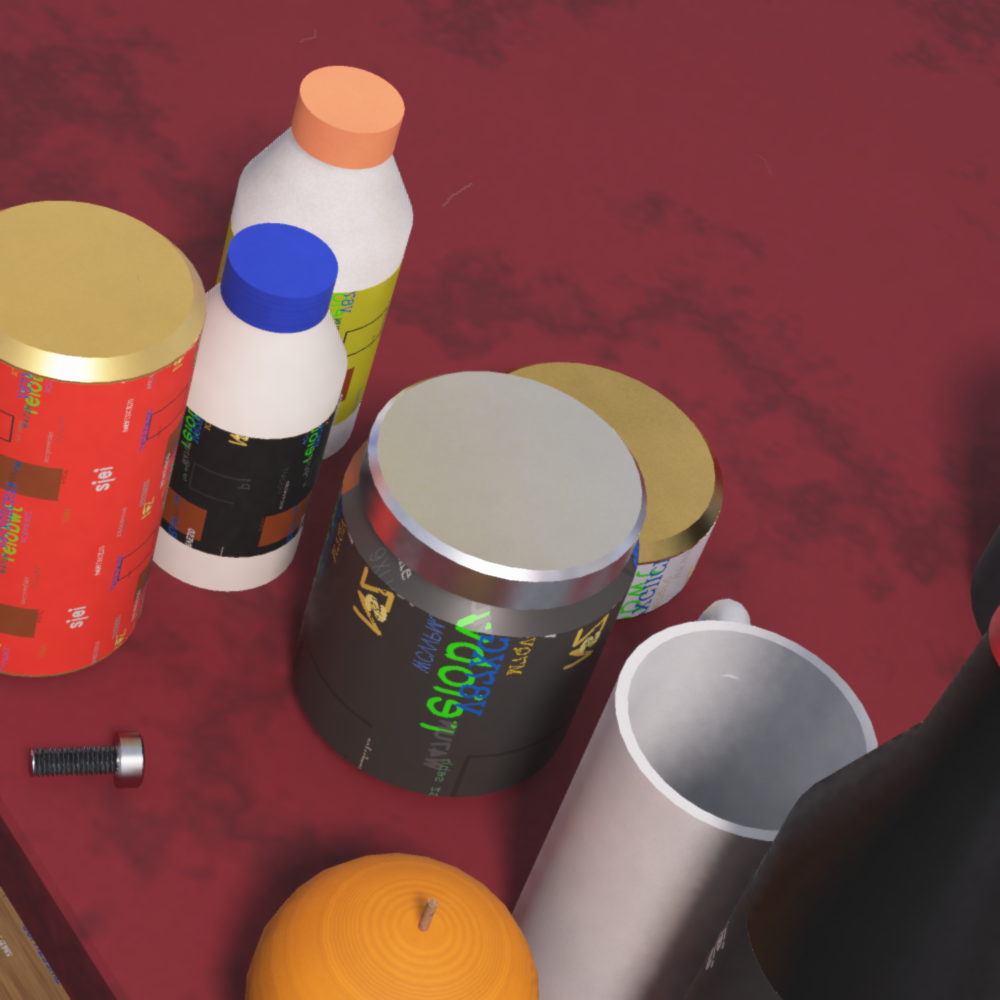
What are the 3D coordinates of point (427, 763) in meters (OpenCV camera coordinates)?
(-0.020, 0.072, 0.642)

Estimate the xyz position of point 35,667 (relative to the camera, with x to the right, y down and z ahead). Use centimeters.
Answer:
(-12.7, 4.6, 64.5)

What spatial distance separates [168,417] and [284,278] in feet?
0.179

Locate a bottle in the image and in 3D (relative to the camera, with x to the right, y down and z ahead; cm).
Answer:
(255,413), at (-6.6, -2.3, 64.0)

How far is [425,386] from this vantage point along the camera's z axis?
2.071ft

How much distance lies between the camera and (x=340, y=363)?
0.654m

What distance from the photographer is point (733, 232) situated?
0.874 metres

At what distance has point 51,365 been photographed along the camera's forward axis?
1.861 ft

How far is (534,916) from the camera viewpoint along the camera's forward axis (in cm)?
60.8

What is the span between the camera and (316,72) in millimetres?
669

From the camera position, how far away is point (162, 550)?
0.687 metres

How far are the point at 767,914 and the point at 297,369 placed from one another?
0.217 metres

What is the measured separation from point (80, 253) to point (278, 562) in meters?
0.135

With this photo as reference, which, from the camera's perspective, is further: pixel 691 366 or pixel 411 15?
pixel 411 15

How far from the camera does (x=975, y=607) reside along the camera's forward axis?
2.507 ft

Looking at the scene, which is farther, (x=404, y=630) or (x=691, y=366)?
(x=691, y=366)

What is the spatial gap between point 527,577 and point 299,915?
10.3 cm

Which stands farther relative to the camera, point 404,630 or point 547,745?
point 547,745

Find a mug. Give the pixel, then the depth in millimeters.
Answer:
[650, 849], 556 millimeters
